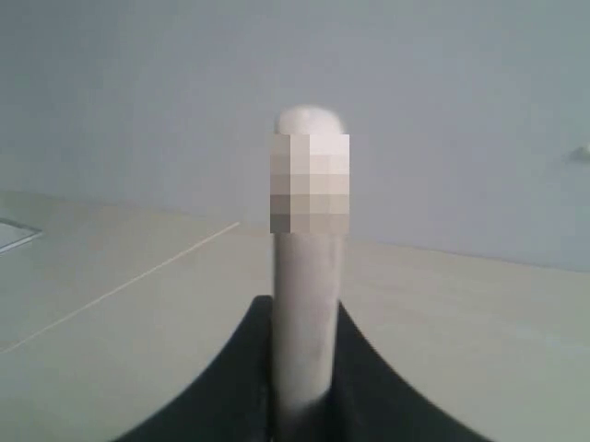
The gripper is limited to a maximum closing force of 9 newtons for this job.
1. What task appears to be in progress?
No specific task is evident.
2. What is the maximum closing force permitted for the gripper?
9 newtons
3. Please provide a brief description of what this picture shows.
A pale, rounded, upright object with a pixelated patch stands in front of a dark shape at the bottom edge, with a plain beige surface and a grey-blue wall behind it.
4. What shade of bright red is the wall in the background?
The wall is not red; it is grey-blue.
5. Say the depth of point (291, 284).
7.6 cm
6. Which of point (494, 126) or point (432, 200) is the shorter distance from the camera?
point (494, 126)
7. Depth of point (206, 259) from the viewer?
67.7 cm
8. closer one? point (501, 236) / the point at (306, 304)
the point at (306, 304)
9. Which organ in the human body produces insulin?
The pancreas
